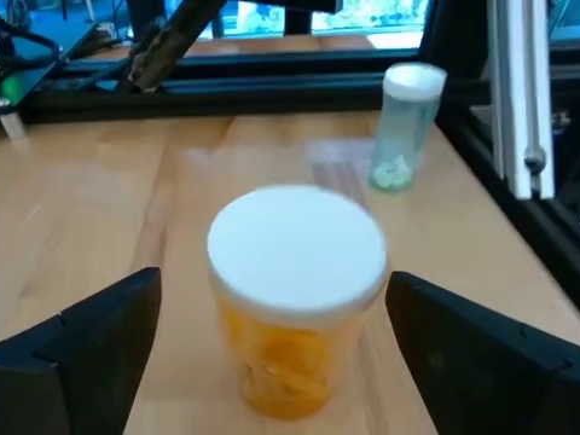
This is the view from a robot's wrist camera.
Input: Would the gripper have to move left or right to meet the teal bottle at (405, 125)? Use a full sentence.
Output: For alignment with the teal bottle at (405, 125), the direction of travel is right.
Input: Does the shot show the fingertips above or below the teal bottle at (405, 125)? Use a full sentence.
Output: The fingertips appear below the teal bottle at (405, 125) in the shot.
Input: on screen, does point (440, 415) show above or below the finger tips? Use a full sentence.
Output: In the image, point (440, 415) is below the finger tips.
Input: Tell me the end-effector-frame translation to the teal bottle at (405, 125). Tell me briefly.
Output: You'd move 71 millimetres right, 34 millimetres up and 101 millimetres forward.
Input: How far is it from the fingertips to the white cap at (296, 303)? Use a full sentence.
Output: From the end effector fingertips to the white cap at (296, 303) it is 23 millimetres.
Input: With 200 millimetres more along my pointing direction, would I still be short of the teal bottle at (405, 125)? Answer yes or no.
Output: No.
